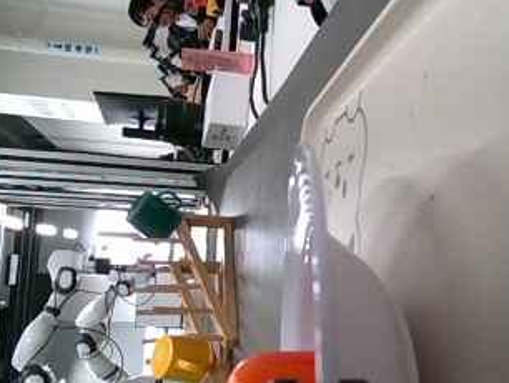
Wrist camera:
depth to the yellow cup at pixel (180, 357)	94 cm
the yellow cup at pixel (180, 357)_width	6 cm
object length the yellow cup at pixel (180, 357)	9 cm
